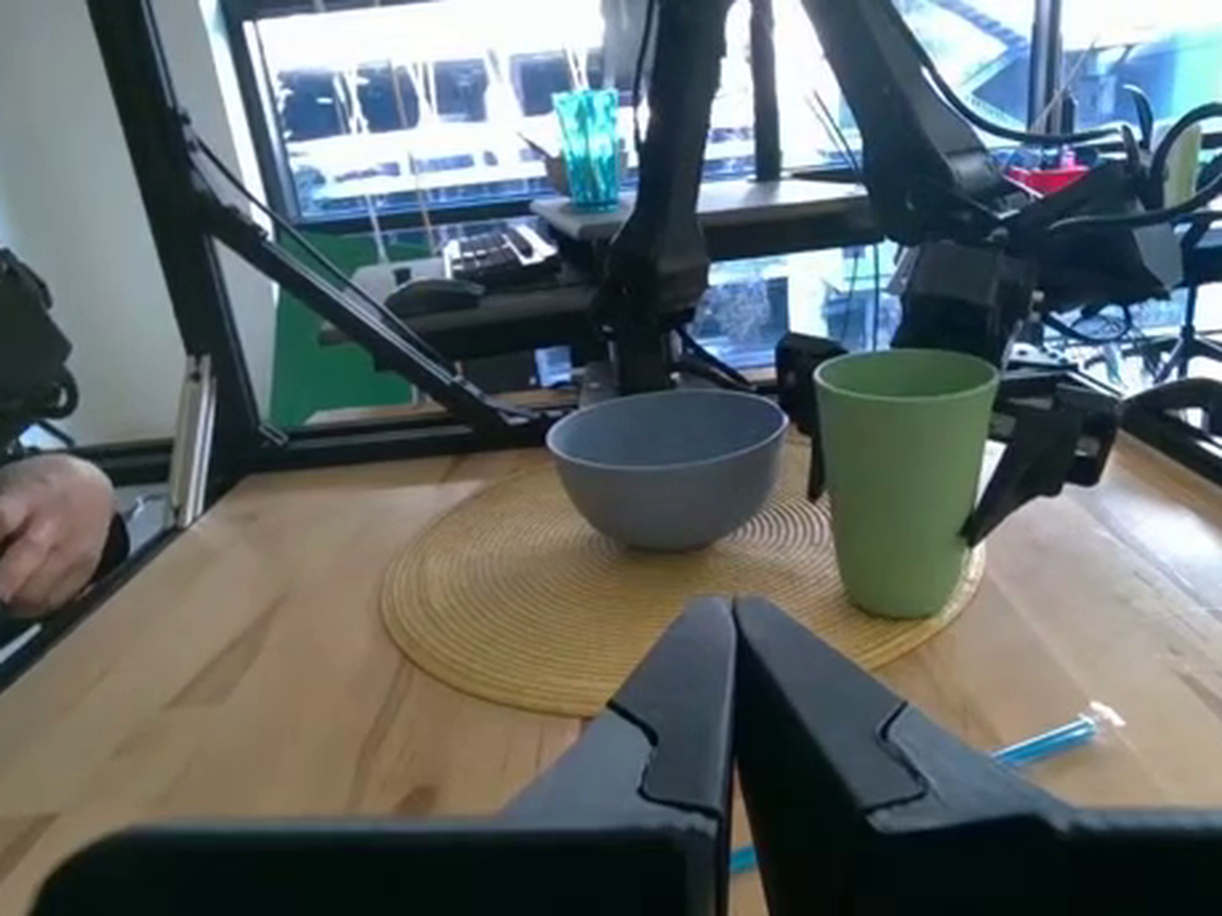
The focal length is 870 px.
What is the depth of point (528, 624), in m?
0.465
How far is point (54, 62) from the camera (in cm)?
267.9
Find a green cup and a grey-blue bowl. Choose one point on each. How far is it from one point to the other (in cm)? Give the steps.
Green cup: at (911, 430), depth ≈ 38.7 cm
Grey-blue bowl: at (616, 443), depth ≈ 57.9 cm
Offset in the image plane ≈ 14.1 cm
Depth offset = 57.9 - 38.7 = 19.2 cm
Straight-line distance = √(offset in the image plane² + depth offset²) = √(14.1² + 19.2²) = 23.8 cm
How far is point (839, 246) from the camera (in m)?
1.135
